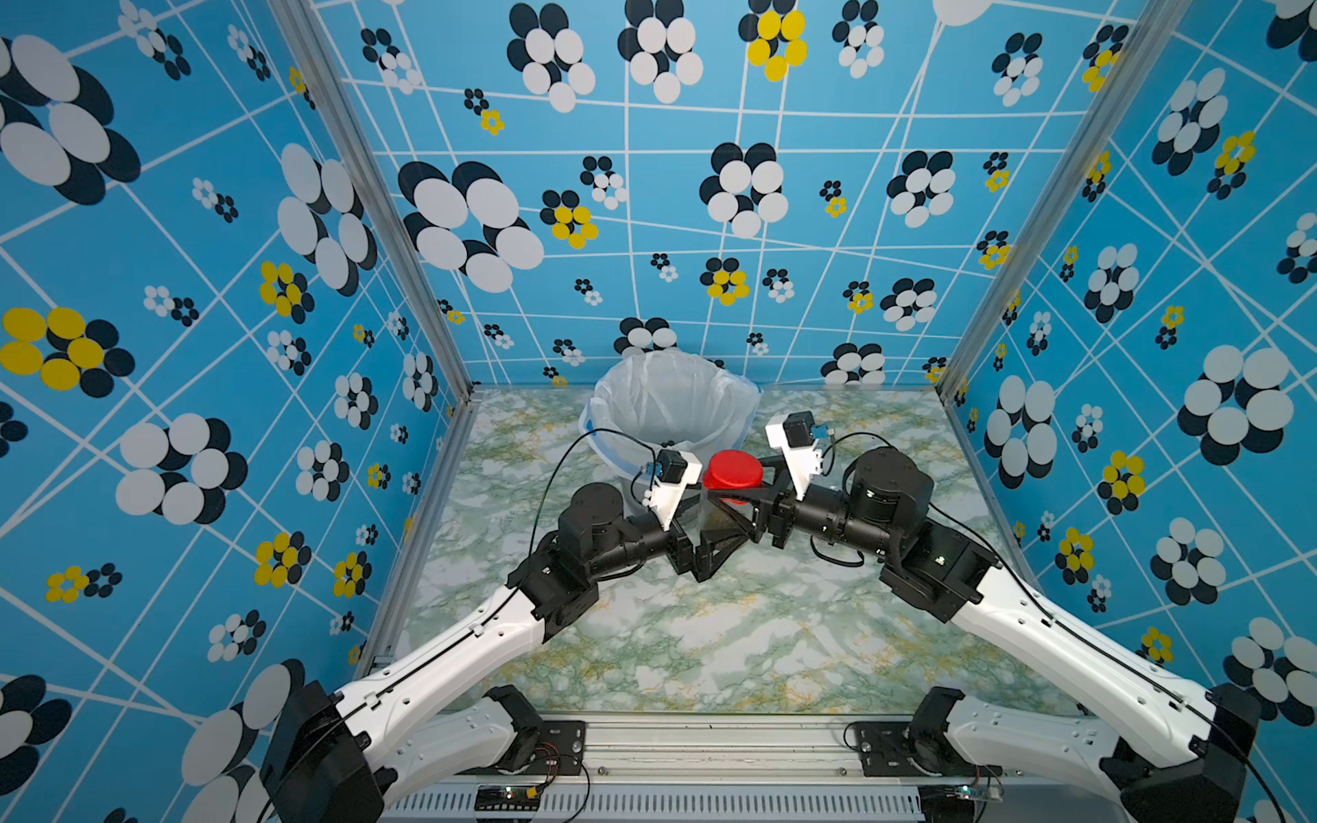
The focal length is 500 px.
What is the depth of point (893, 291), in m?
1.068
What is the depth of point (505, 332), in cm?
115.5
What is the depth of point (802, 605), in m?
0.893
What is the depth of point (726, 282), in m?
1.056
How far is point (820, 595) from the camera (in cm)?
90.6
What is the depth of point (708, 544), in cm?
58.0
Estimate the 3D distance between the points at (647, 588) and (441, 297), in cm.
74.7
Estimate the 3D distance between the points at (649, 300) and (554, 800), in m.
0.900
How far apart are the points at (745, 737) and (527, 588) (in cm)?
47.3
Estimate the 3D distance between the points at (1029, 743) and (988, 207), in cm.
86.0
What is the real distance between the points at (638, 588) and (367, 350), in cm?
64.4
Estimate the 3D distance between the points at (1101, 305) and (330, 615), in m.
1.341
